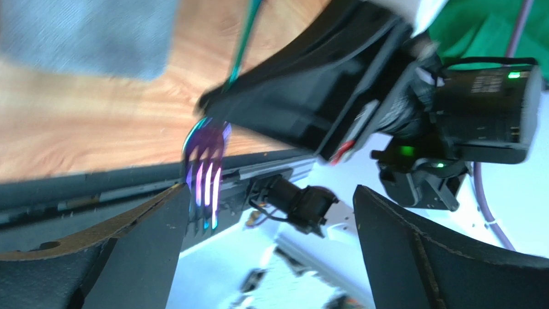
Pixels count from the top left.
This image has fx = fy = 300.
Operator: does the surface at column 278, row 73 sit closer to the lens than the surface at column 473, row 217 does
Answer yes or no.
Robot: Yes
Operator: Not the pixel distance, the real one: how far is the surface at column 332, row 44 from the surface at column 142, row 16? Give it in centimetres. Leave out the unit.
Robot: 12
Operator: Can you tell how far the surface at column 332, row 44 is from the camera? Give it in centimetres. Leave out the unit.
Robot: 17
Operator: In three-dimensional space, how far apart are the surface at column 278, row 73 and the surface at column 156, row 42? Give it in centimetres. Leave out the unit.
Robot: 9
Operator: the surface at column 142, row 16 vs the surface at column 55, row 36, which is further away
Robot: surface at column 142, row 16
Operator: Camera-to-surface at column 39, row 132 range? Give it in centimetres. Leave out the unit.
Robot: 19
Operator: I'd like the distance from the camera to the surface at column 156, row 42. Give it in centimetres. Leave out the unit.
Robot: 19
